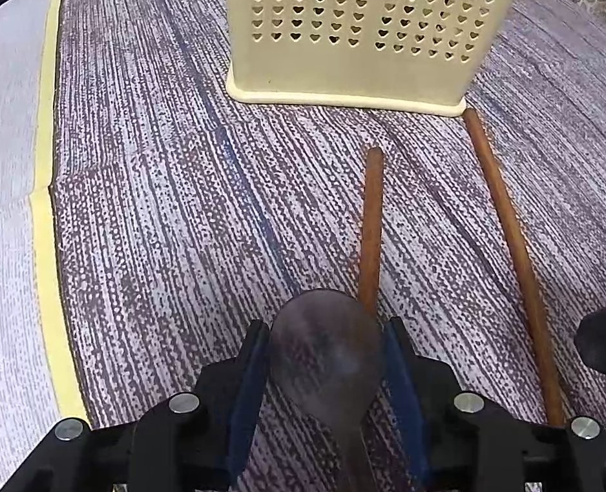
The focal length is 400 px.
Q1. Which sits in front relative to the camera, the surface at (311, 438) or the surface at (342, 80)?
A1. the surface at (311, 438)

Q2. Please tell me the depth of the surface at (316, 476) as seen from the camera. Report lengths in mm.
A2. about 108 millimeters

Q3. Give the 3D distance separating the surface at (316, 476) and the surface at (311, 438). Report lengths in mm.
A3. about 13 millimeters

Q4. The surface at (387, 436) or the surface at (516, 217): which one is nearer the camera?
A4. the surface at (387, 436)

Q5. What is the distance between the camera and the surface at (145, 150), in mm?
A5. about 168 millimeters

Q6. From the camera, how far is the surface at (301, 164), in mm?
A6. about 172 millimeters

